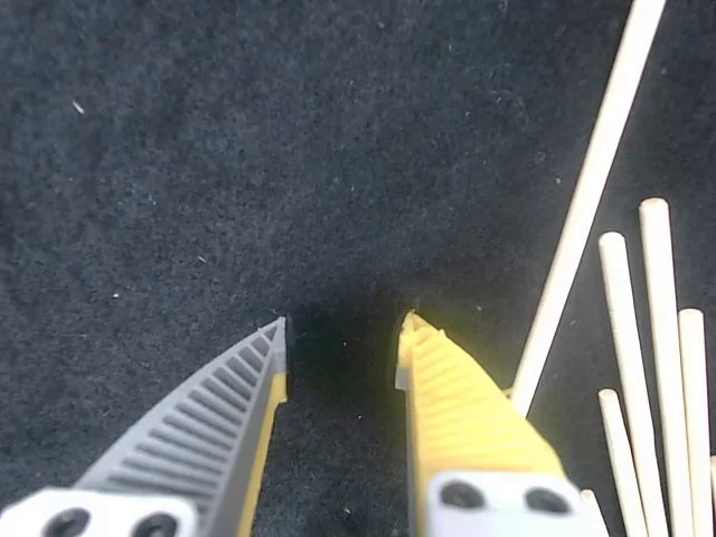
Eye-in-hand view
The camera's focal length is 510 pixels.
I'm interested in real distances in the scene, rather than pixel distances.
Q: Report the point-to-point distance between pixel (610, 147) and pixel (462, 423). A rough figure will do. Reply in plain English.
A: My estimate is 3 inches.
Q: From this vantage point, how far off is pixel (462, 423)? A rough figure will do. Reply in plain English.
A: Its depth is about 3 inches.
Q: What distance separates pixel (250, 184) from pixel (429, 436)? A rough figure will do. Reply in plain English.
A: roughly 3 inches
